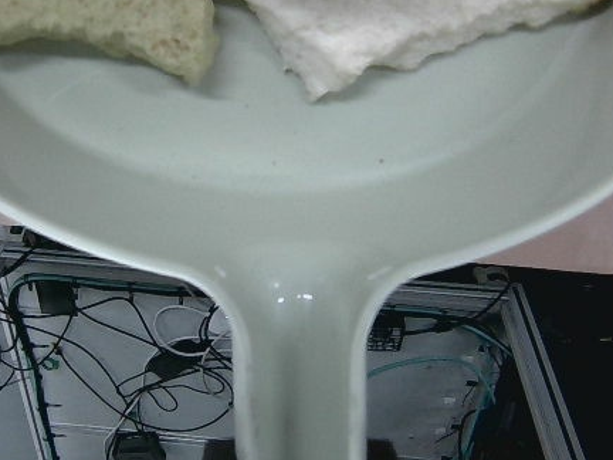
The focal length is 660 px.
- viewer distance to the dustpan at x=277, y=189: 18.9 cm.
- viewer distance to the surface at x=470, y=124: 19.7 cm.
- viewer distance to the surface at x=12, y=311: 150.0 cm.
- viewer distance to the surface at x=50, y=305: 149.4 cm.
